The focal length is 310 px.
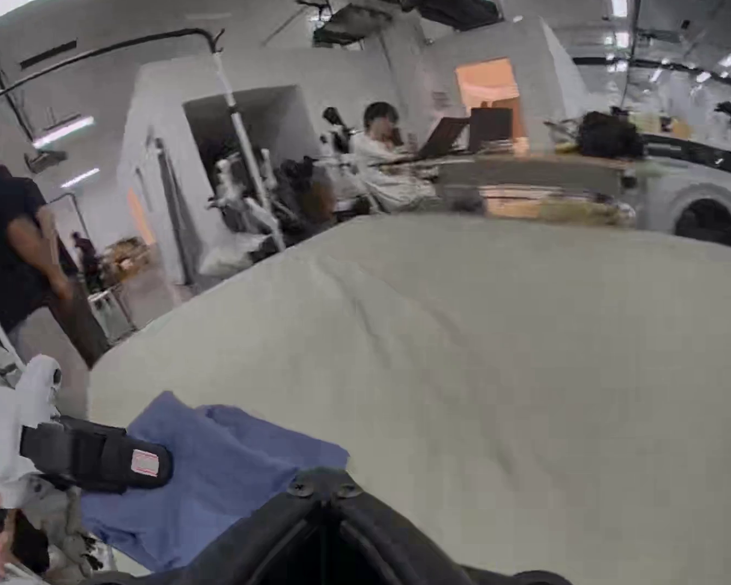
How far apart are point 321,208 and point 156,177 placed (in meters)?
2.498

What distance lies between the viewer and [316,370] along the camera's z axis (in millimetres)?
376

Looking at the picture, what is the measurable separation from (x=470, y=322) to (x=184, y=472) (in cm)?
37.2

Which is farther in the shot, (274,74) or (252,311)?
(274,74)

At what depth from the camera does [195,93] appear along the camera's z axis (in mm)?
3203

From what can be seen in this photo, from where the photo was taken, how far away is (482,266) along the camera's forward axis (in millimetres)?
574

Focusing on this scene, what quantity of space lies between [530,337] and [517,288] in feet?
0.462

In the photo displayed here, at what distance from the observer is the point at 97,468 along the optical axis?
0.145 metres

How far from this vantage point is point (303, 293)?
2.029ft

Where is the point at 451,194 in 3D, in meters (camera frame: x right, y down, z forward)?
(0.423, -0.479, 1.446)

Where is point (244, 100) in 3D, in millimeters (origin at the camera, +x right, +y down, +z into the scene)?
(-1748, -3082, 4062)

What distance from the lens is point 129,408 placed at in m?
0.361

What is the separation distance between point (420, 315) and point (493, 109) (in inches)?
51.10

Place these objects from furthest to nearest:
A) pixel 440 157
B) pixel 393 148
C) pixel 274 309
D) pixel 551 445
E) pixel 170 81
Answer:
pixel 170 81 → pixel 393 148 → pixel 440 157 → pixel 274 309 → pixel 551 445

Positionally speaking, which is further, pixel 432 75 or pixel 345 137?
pixel 432 75

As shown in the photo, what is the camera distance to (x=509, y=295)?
451 millimetres

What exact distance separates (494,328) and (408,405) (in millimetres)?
167

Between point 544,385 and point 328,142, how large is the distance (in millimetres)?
3720

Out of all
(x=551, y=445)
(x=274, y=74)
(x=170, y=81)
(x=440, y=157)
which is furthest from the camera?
(x=274, y=74)

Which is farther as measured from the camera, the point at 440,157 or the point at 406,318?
the point at 440,157

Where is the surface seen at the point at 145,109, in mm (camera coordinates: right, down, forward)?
(-2781, -2605, 3014)

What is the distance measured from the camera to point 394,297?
516 millimetres

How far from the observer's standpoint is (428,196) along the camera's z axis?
1.571 m
